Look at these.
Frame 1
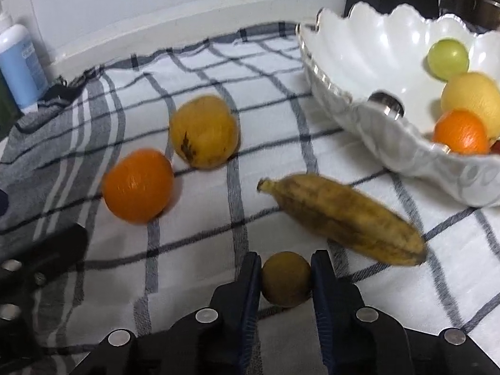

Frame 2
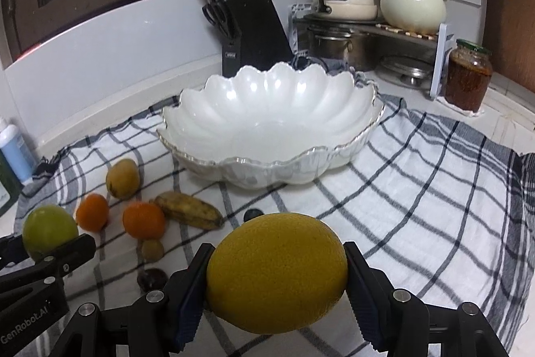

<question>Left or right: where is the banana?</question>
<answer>left</answer>
